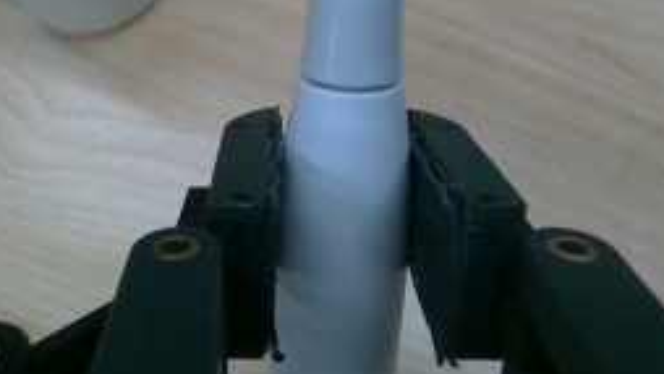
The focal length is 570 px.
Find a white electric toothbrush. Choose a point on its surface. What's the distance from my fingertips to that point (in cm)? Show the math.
Where the fingertips would meet: pixel (334, 153), depth ~ 11.2 cm
White electric toothbrush: pixel (341, 260), depth ~ 8.8 cm
Forward = object depth - fingertip depth = 8.8 - 11.2 = -2.4 cm
Right of the fingertips ~ -0.1 cm
Down from the fingertips ~ 1.5 cm
Distance = sqrt(forward**2 + right**2 + down**2) = sqrt((-2.4)**2 + (-0.1)**2 + 1.5**2) = 2.8 cm
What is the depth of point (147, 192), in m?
0.217
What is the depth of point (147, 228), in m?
0.211
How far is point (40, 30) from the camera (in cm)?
25.3
